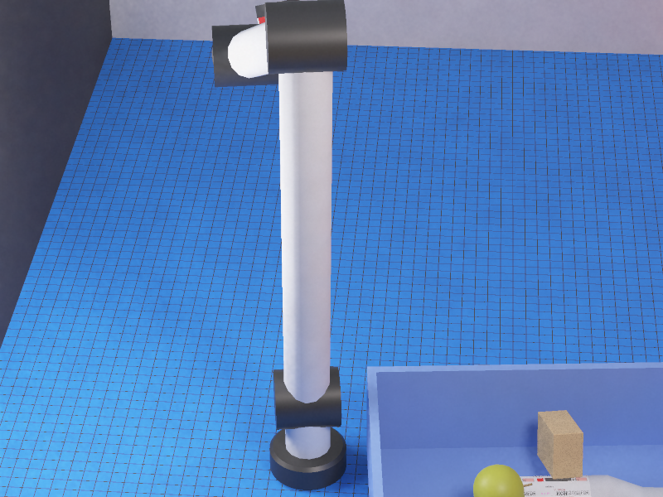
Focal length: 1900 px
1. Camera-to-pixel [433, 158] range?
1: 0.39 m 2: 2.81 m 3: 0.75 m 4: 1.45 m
2: 2.81 m
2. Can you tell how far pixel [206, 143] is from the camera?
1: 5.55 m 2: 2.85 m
2: 2.85 m
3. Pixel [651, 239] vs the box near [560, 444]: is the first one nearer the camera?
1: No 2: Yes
1: No
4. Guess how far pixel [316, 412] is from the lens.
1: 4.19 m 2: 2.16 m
2: 2.16 m
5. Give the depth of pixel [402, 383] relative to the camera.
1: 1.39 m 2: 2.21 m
2: 2.21 m
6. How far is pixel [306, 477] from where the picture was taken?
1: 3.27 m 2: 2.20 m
2: 2.20 m
